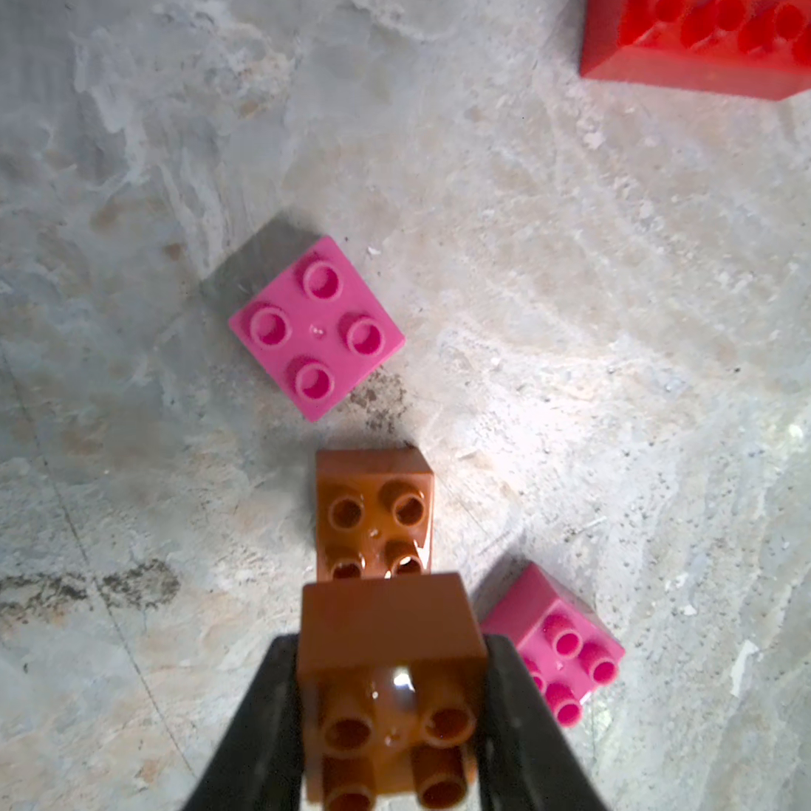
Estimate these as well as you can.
<question>Determine how far the end effector tips are from the square orange lego brick at (394, 684).
(A) 35 millimetres
(B) 75 millimetres
(C) 16 millimetres</question>
<answer>C</answer>
